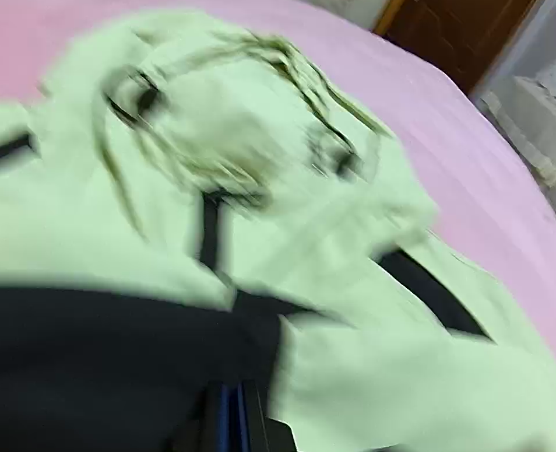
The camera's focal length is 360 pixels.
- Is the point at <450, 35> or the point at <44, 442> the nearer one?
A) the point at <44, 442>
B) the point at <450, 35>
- A) the point at <44, 442>
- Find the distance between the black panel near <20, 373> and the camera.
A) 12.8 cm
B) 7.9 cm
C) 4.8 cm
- B) 7.9 cm
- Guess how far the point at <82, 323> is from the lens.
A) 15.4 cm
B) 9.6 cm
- B) 9.6 cm
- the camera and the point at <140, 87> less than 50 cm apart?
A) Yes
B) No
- A) Yes
